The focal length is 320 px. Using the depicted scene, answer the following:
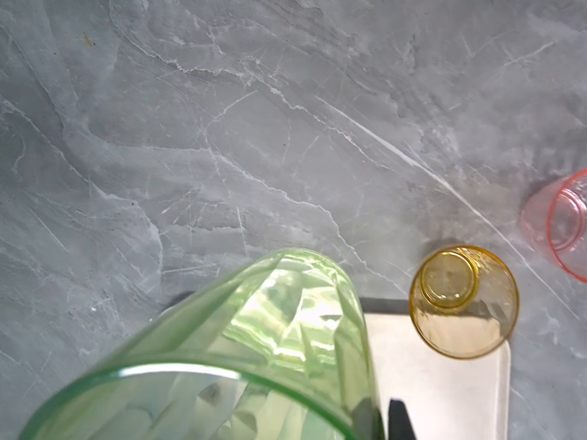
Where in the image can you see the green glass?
(196, 403)

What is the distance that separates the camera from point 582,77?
25.6cm

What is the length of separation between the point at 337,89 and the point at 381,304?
21.6 centimetres

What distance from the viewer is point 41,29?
0.446 meters

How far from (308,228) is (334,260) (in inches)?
1.68

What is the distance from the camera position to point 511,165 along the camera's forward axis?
0.918 feet

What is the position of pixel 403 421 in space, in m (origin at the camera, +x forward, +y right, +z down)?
(0.075, 0.028, 0.048)

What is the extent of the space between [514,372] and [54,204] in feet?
1.768

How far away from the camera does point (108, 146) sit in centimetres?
42.5

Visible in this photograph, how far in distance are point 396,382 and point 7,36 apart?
55.8 centimetres

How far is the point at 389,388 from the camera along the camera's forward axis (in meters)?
0.322

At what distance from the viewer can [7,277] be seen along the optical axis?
47.2cm

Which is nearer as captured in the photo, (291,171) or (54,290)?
(291,171)

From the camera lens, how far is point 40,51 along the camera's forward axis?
447 millimetres

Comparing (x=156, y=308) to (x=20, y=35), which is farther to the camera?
(x=20, y=35)

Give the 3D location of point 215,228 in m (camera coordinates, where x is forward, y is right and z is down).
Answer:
(0.386, -0.078, 0.009)

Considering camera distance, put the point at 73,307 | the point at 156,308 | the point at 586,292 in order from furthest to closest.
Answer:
1. the point at 73,307
2. the point at 156,308
3. the point at 586,292

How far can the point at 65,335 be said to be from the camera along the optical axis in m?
0.450
